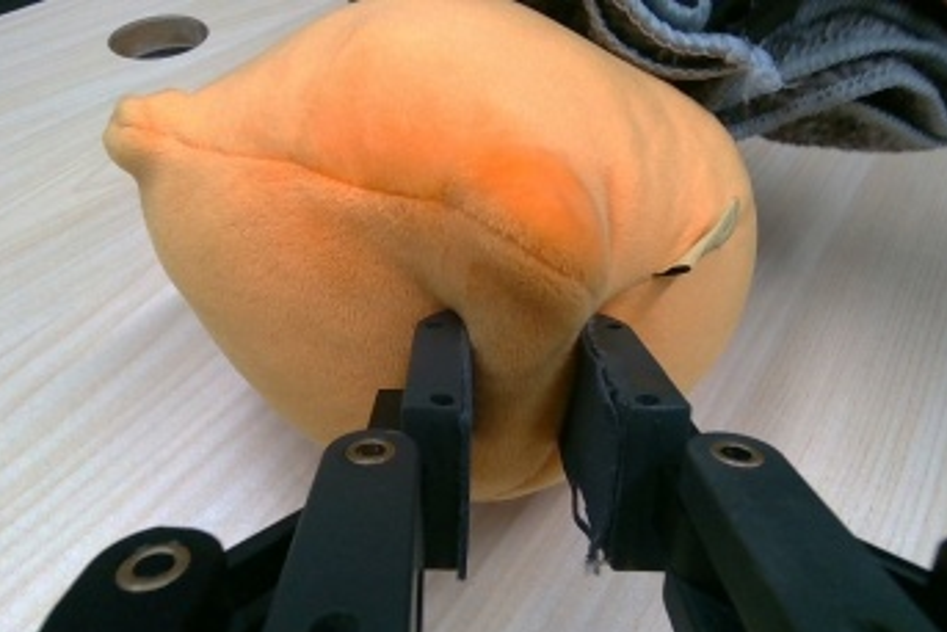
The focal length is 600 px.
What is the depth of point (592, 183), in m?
0.090
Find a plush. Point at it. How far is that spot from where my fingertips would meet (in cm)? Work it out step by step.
Where the fingertips would meet: pixel (517, 371), depth: about 11.4 cm
Plush: pixel (434, 161), depth: about 9.8 cm
Ahead = object depth - fingertip depth = 9.8 - 11.4 = -1.6 cm
Right of the fingertips: about -1.5 cm
Down from the fingertips: about -3.5 cm
Distance = sqrt(ahead^2 + right^2 + down^2) = sqrt((-1.6)^2 + (-1.5)^2 + (-3.5)^2) = 4.1 cm
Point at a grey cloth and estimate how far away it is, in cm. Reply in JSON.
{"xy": [843, 75], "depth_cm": 15.1}
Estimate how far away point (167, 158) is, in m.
0.101
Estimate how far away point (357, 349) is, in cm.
10.1
